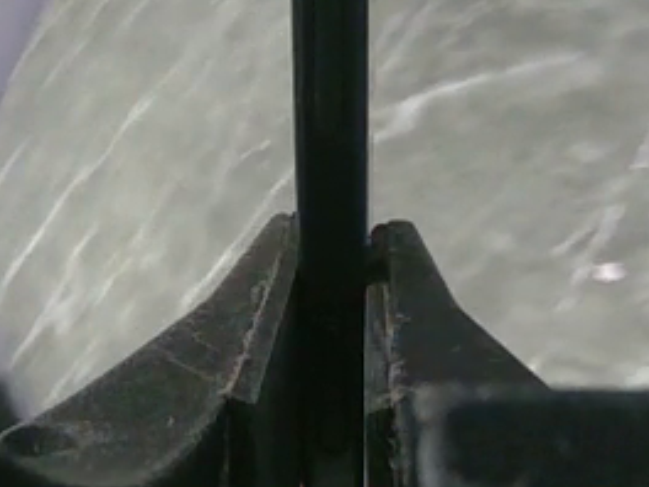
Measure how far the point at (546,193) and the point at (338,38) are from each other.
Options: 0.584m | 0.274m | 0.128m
0.274m
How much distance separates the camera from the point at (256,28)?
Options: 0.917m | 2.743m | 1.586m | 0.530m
0.530m
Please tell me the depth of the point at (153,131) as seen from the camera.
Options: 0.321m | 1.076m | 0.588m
0.588m
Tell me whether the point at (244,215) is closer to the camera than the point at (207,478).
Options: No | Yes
No
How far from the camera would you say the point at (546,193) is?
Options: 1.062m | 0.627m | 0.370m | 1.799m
0.370m
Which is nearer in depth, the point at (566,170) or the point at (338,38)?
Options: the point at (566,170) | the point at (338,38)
the point at (338,38)
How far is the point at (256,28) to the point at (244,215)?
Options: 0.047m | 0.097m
0.097m
